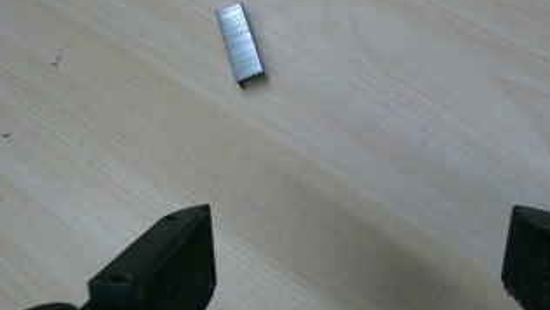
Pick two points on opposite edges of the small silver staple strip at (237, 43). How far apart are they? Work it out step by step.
Physical size ≈ 1.2 cm
Edges: (227, 47), (253, 39)
Size in pixels = √((253 - 227)² + (47 - 39)²) = 27 px
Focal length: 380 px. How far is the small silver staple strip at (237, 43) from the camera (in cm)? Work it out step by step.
Distance = focal length · physical size / size in pixels = 380 · 1.2 / 27 = 16.9 cm
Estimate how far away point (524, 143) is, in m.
0.147
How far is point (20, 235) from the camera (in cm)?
16.9
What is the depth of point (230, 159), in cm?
16.1
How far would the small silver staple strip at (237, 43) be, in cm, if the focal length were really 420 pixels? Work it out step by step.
Distance = focal length · physical size / size in pixels = 420 · 1.2 / 27 = 18.7 cm
